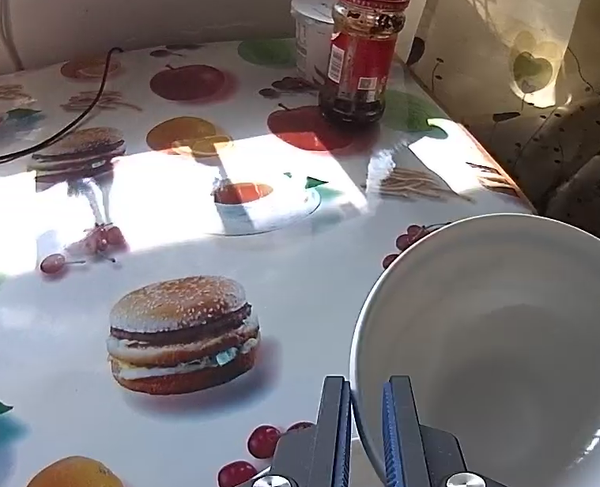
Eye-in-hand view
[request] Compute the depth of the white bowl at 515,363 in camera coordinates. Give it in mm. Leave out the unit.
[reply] 153
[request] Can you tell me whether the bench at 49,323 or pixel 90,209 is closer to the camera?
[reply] bench at 49,323
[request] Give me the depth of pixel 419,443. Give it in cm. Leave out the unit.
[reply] 8.7
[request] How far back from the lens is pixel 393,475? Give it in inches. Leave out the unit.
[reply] 3.3
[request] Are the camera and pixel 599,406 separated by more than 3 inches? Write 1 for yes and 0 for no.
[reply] 1
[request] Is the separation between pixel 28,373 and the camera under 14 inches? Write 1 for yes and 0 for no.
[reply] 1
